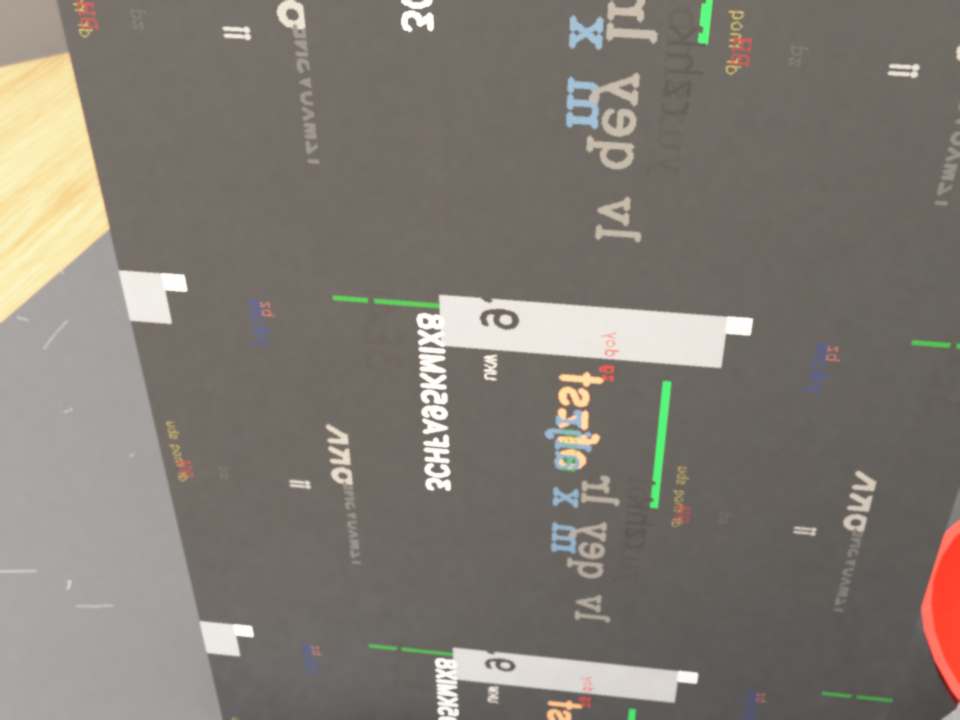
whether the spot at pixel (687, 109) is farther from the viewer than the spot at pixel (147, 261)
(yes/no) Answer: No.
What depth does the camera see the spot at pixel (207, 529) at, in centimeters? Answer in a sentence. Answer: Its depth is about 37.1 cm.
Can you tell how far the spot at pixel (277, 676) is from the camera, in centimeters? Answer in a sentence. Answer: The spot at pixel (277, 676) sits about 41.2 cm away.
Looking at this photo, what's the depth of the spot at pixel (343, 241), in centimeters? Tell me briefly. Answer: Roughly 30.1 cm.
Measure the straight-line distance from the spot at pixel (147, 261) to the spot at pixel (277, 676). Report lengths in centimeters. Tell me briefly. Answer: Around 15.4 cm, point to point.
